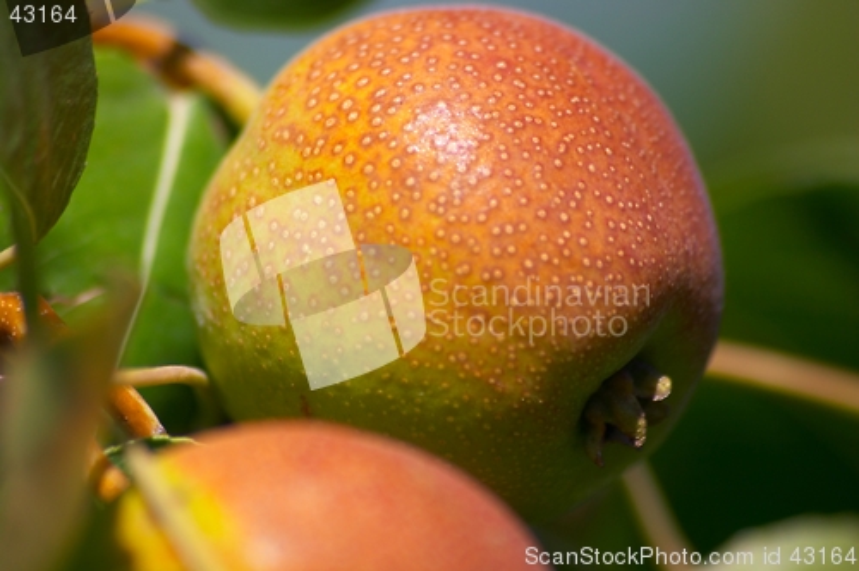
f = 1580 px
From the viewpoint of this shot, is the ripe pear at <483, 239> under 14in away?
yes
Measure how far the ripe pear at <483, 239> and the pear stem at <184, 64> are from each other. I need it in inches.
3.8in
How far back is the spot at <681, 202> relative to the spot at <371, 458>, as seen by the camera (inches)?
1.8in
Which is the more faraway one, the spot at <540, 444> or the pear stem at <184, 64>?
the pear stem at <184, 64>
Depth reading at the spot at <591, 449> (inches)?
7.2in
